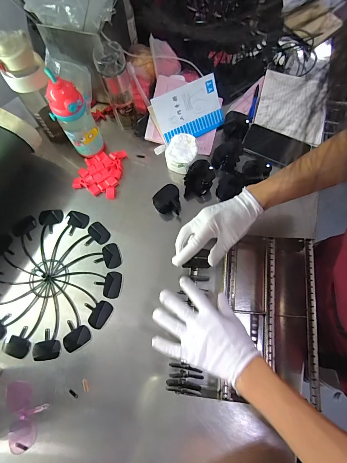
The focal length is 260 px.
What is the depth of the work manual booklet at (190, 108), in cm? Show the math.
Opposite edges: (154, 124), (219, 98)
Actual size parallel to the image plane ≈ 17.7 cm
Size in the image = √((219 - 154)² + (124 - 98)²) = 70 px
Distance = focal length · actual size / size in the image = 260 · 17.7 / 70 = 65.7 cm
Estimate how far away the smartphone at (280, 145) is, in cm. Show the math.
Opposite edges: (248, 129), (307, 152)
Actual size parallel to the image plane ≈ 15.9 cm
Size in the image = √((307 - 248)² + (152 - 129)²) = 63 px
Distance = focal length · actual size / size in the image = 260 · 15.9 / 63 = 65.6 cm
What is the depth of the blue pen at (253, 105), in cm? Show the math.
Opposite edges: (259, 85), (248, 122)
Actual size parallel to the image plane ≈ 10.5 cm
Size in the image = √((259 - 248)² + (122 - 85)²) = 39 px
Distance = focal length · actual size / size in the image = 260 · 10.5 / 39 = 70.0 cm
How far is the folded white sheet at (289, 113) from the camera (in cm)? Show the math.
Opposite edges: (318, 73), (317, 145)
Actual size parallel to the image plane ≈ 19.3 cm
Size in the image = √((318 - 317)² + (145 - 73)²) = 72 px
Distance = focal length · actual size / size in the image = 260 · 19.3 / 72 = 69.7 cm
